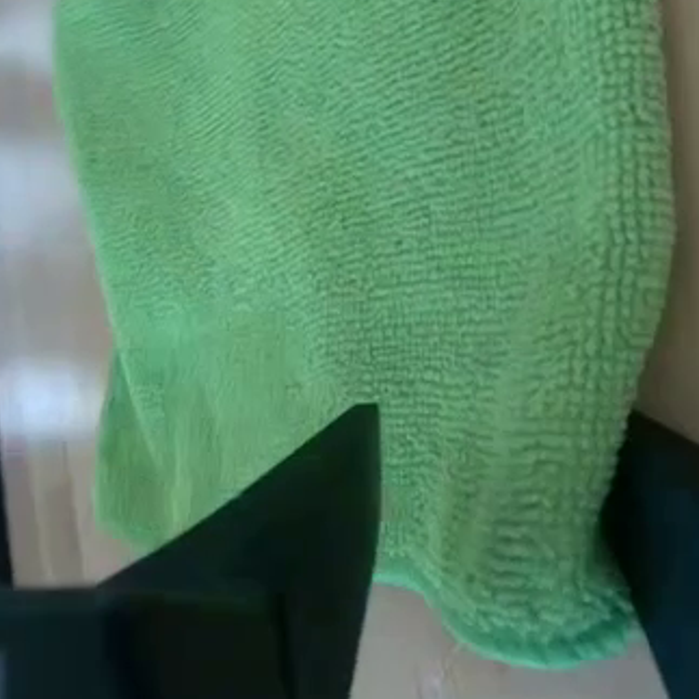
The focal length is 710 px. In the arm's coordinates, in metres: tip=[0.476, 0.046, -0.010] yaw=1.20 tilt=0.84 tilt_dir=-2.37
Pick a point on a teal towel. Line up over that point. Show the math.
Teal towel: at (366, 109)
Spot straight below the gripper: (509, 439)
Error right in the picture ≈ -0.033 m
Error up in the picture ≈ 0.056 m
Picture right, in the arm's axes = (cos(yaw), sin(yaw)) = (cos(1.20), sin(1.20)) = (0.362, 0.932)
Picture up, in the arm's axes = (-sin(yaw), cos(yaw)) = (-0.932, 0.362)
Move = error right * picture right + error up * picture up = -0.033 * (0.362, 0.932) + 0.056 * (-0.932, 0.362) = (-0.064, -0.010) m
Goal = tip + move = (0.476, 0.046) + (-0.064, -0.010) = (0.412, 0.036) m
Length of the move = sqrt((-0.064)^2 + (-0.010)^2) = 0.065 m
Lined up before moving (within 0.02 m)? 0.065 >= 0.02, so no
